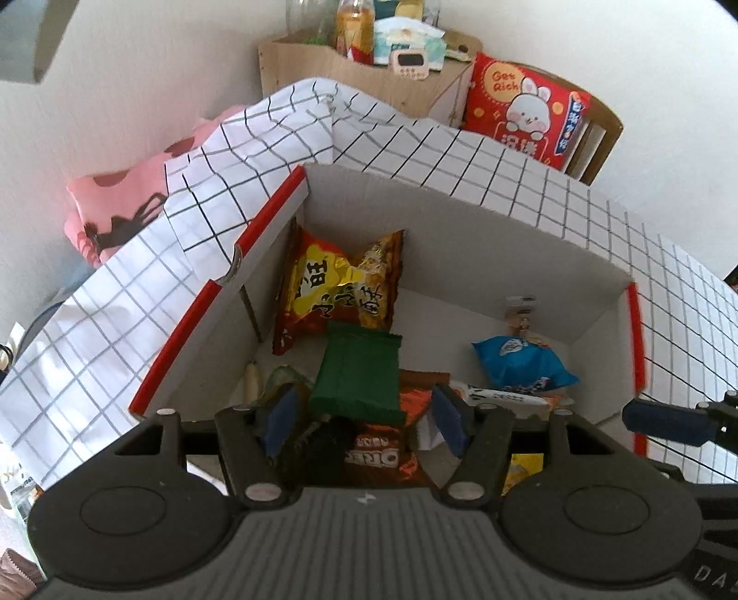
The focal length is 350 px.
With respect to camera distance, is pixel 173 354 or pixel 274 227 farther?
pixel 274 227

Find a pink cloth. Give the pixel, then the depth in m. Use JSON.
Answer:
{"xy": [120, 213], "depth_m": 0.336}

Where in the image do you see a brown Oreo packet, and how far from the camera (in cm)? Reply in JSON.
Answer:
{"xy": [374, 455], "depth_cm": 18.5}

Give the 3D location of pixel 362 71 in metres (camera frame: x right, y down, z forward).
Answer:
(-0.005, -0.385, 0.467)

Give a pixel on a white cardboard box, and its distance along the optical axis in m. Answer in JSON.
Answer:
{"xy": [272, 217], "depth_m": 0.217}

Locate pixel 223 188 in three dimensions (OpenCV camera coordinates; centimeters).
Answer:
(-15.6, -13.1, 34.0)

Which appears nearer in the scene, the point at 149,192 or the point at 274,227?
the point at 274,227

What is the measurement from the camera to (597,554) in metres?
0.035

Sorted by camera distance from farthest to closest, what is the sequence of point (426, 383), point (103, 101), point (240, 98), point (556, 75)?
point (556, 75), point (240, 98), point (103, 101), point (426, 383)

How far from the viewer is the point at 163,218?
306 millimetres

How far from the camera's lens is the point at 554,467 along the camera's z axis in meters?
0.061

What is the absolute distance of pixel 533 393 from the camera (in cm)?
22.7

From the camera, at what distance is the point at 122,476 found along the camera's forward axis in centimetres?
5.4

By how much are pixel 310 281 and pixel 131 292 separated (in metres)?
0.186

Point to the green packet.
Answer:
(358, 374)

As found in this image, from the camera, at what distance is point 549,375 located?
229 millimetres

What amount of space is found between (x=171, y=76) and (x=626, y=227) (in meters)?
0.728

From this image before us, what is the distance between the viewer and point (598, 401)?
0.209 metres

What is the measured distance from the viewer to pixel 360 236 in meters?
0.278

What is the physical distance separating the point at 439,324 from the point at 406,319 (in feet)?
0.095

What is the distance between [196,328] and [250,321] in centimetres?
6.7
